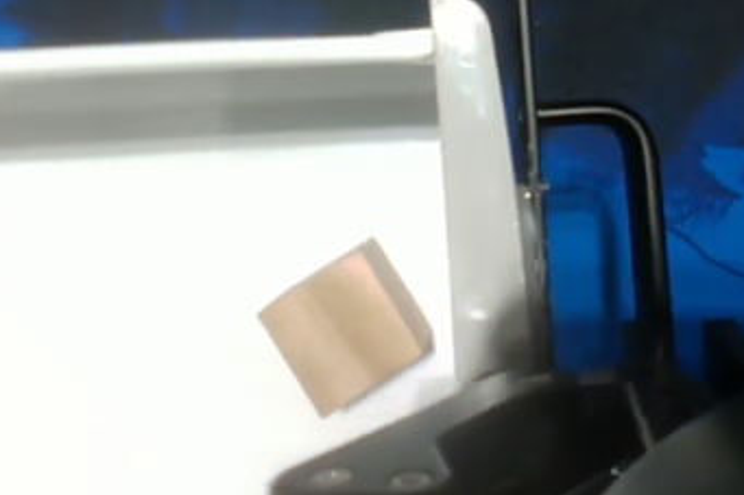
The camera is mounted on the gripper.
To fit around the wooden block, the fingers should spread 0.03 m.
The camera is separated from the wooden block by 0.24 m.
